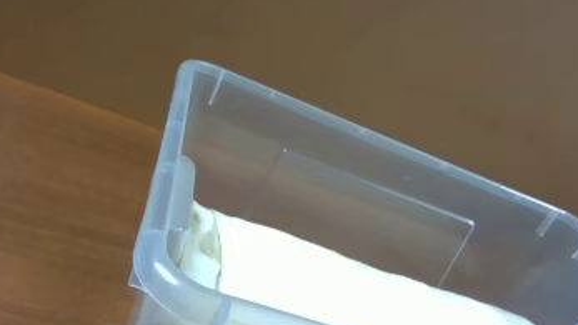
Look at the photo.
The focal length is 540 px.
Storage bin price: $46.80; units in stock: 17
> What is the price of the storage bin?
$46.80
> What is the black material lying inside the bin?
It's white, not black; it looks like cloth.
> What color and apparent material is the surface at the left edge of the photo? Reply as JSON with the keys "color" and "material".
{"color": "brown", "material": "wood"}
> Which has the larger distance to the camera, the point at (114,310) or the container located at (373,180)?
the container located at (373,180)
> Taking 900mm as the threshold, is the point at (14,180) beyond it from the camera? Reply YES or NO.
NO
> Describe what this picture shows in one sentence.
A clear plastic bin with white fabric-like material inside it is seen from above against a brown background.
